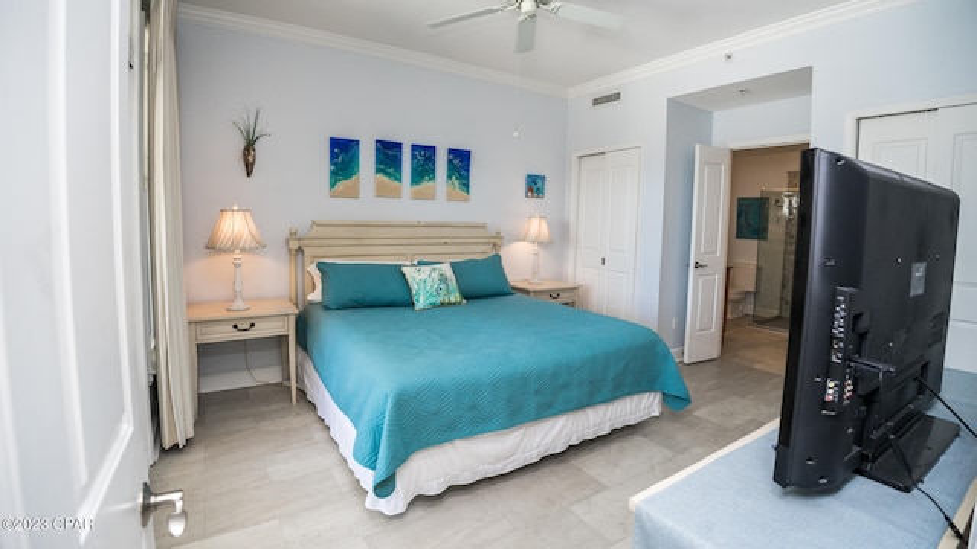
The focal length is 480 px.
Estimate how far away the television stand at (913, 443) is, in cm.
113.4
